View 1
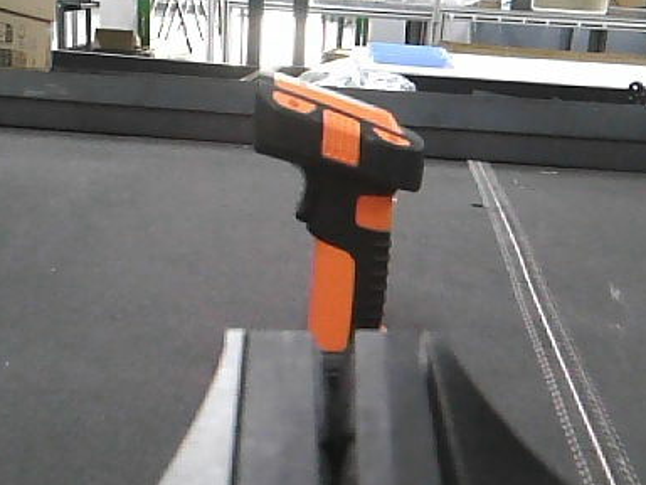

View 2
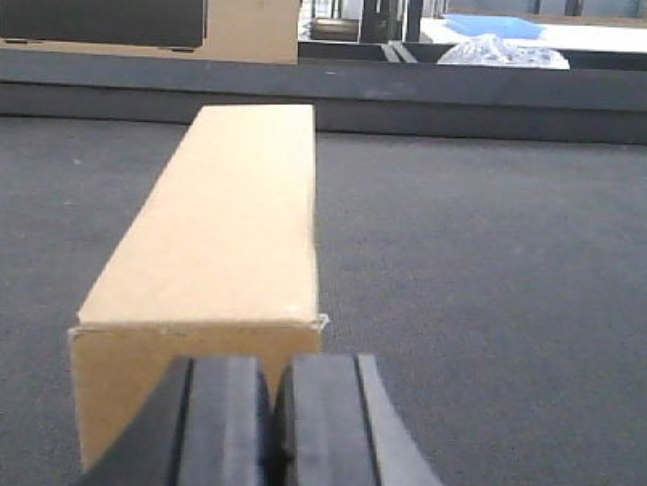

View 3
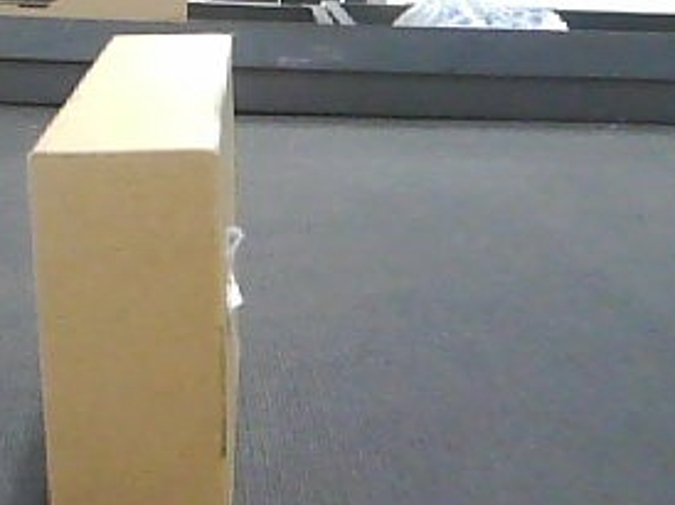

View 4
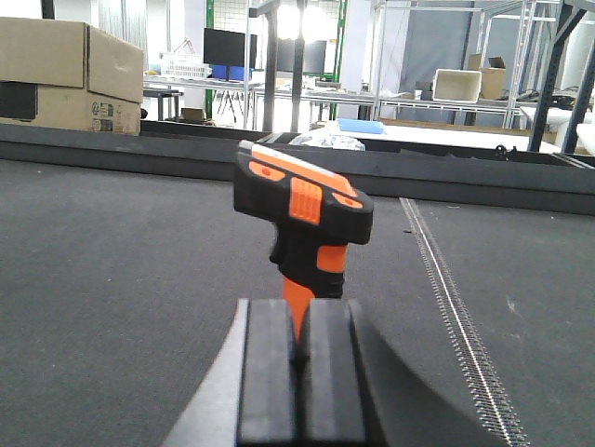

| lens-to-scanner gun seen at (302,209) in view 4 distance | 29.0 cm |
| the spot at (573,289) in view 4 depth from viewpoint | 54.9 cm |
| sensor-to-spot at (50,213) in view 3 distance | 30.9 cm |
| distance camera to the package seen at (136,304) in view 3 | 32.3 cm |
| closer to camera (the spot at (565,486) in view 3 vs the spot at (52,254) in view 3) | The spot at (52,254) in view 3 |
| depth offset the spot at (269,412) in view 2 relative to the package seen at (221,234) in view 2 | -11.0 cm |
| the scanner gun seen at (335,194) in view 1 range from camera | 44.6 cm |
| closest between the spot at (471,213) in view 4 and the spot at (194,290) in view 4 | The spot at (194,290) in view 4 |
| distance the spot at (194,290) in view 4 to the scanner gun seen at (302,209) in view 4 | 24.1 cm |
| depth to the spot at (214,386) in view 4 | 8.4 cm |
